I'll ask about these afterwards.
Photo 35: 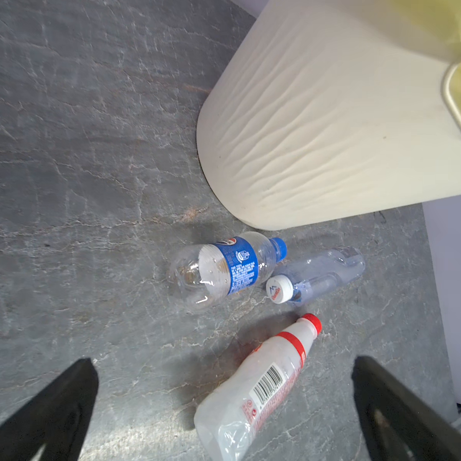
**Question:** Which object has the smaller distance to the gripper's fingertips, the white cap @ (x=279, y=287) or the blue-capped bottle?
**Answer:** The blue-capped bottle.

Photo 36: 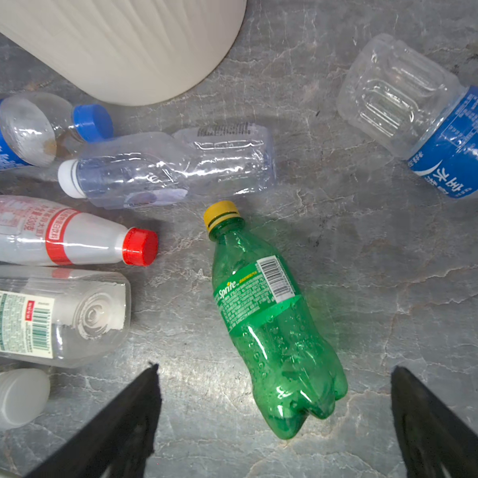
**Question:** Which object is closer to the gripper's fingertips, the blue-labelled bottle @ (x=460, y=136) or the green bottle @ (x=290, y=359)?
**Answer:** The green bottle.

